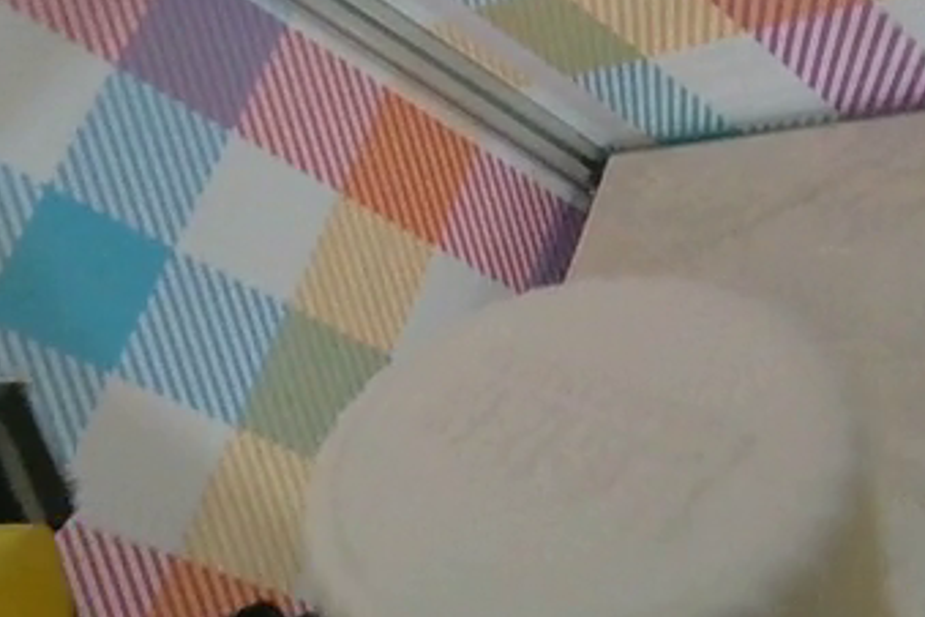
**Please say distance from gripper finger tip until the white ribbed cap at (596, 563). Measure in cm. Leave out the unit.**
2.9

